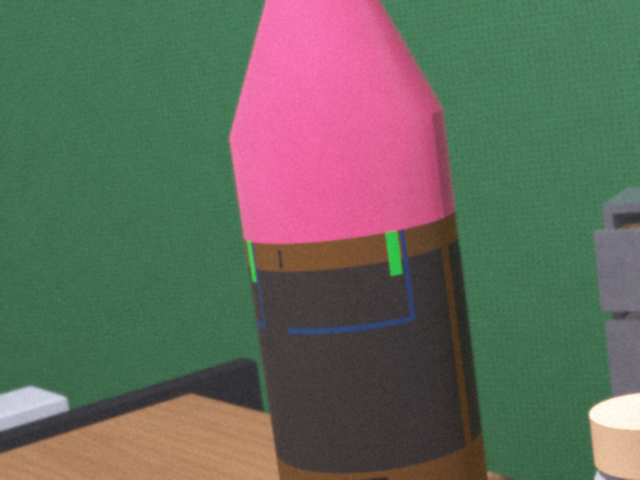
I'm trying to tell which is farther from the camera, the surface at 480,171 or the surface at 629,211.
Comparing the surface at 629,211 and the surface at 480,171, the more distant object is the surface at 480,171.
What's the distance between the surface at 629,211 and the surface at 76,58? Report lengths in m.
The surface at 76,58 lies at a distance from the surface at 629,211 of about 1.62 m.
Camera-wise, the surface at 294,308 or the surface at 605,147, which is closer?
Weighing the surface at 294,308 against the surface at 605,147 for camera distance, the nearer is the surface at 294,308.
Depth to the surface at 583,344, please. Report lengths in m.
The camera is separated from the surface at 583,344 by 2.75 m.
In this picture, how far from the camera is the surface at 76,58? Report lengths in m.
The camera sees the surface at 76,58 at a depth of 3.22 m.
What distance separates the surface at 605,147 from the surface at 294,308? Report lengths in m.
The straight-line distance between the surface at 605,147 and the surface at 294,308 is 2.32 m.
Distance of the surface at 491,29 from the lens? Report lengths in m.
The estimated depth of the surface at 491,29 from the camera is 2.70 m.
